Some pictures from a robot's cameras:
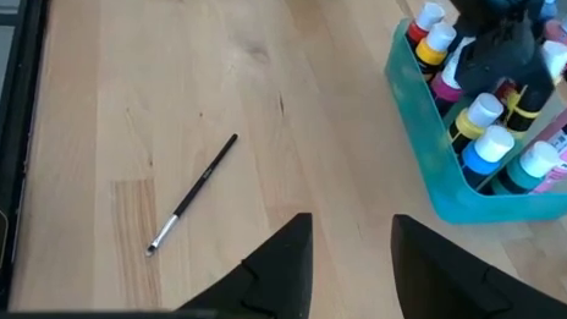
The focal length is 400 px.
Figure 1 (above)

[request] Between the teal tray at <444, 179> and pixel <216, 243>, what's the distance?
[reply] Going straight from the teal tray at <444, 179> to pixel <216, 243> covers 22.3 centimetres.
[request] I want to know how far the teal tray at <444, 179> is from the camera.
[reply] The z-distance from the camera to the teal tray at <444, 179> is 37.8 centimetres.
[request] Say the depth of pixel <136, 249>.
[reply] Pixel <136, 249> has a depth from the camera of 32.5 centimetres.
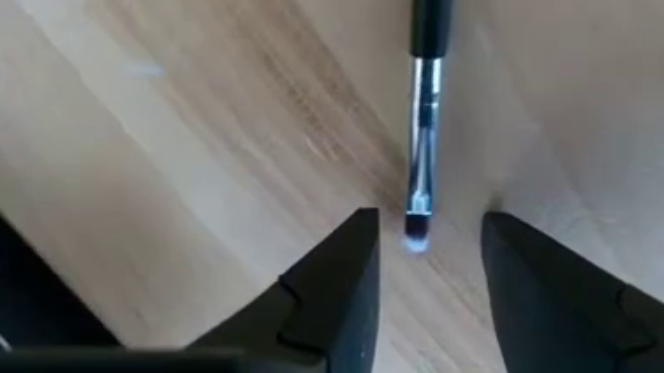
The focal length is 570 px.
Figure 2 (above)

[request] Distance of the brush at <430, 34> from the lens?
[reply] Along the camera's viewing axis, the brush at <430, 34> is 8.6 centimetres out.
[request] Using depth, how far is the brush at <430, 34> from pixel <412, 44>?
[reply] A string stretched from the brush at <430, 34> to pixel <412, 44> would measure 0.3 centimetres.
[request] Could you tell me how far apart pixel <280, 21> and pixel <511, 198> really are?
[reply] Between pixel <280, 21> and pixel <511, 198>, the distance is 5.0 centimetres.
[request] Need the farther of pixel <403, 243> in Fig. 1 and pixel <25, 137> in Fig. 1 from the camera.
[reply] Of pixel <403, 243> in Fig. 1 and pixel <25, 137> in Fig. 1, the one farther from the camera is pixel <25, 137> in Fig. 1.
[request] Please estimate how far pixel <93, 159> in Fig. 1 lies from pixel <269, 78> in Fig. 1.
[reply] The Euclidean distance from pixel <93, 159> in Fig. 1 to pixel <269, 78> in Fig. 1 measures 20.4 centimetres.
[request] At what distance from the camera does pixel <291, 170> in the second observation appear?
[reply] Relative to the camera, pixel <291, 170> in the second observation sits at a depth of 10.7 centimetres.
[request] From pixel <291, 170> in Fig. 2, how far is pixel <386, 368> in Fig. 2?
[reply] The direct distance between pixel <291, 170> in Fig. 2 and pixel <386, 368> in Fig. 2 works out to 4.8 centimetres.
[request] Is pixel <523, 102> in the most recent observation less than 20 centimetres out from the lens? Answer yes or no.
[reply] Yes
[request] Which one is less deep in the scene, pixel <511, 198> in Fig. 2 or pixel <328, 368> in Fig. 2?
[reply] Of the two, pixel <511, 198> in Fig. 2 and pixel <328, 368> in Fig. 2, the one nearest the camera is pixel <328, 368> in Fig. 2.
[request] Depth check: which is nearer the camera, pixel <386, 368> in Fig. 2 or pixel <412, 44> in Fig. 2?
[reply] Of pixel <386, 368> in Fig. 2 and pixel <412, 44> in Fig. 2, nearest the camera position is pixel <412, 44> in Fig. 2.
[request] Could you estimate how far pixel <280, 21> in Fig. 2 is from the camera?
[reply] Measured from the camera, pixel <280, 21> in Fig. 2 is 9.4 centimetres away.
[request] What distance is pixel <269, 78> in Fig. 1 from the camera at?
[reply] Looking through the camera, pixel <269, 78> in Fig. 1 is about 46.6 centimetres away.
